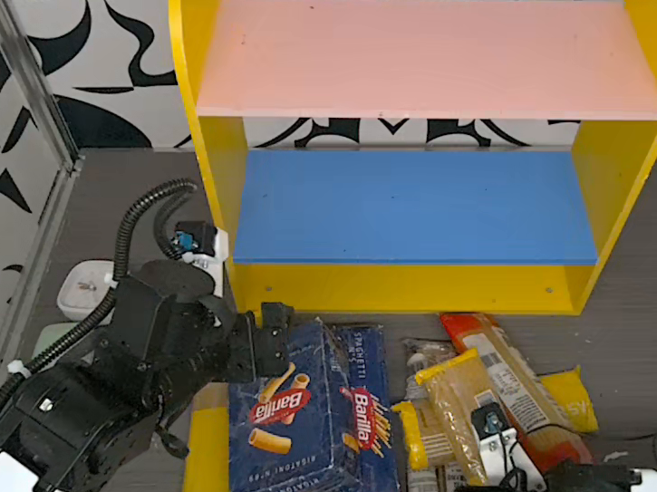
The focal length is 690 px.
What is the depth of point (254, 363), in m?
0.61
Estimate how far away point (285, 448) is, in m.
0.79
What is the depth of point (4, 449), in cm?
44.8
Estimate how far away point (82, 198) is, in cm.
120.3
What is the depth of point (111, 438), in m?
0.45
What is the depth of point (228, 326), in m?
0.61
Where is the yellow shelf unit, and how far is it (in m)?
(429, 156), 1.267 m
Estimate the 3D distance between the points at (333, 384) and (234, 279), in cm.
22.9
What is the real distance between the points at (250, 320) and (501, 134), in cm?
78.3
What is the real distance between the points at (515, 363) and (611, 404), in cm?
15.5
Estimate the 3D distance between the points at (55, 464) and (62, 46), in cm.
84.2
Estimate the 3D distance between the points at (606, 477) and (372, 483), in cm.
34.5
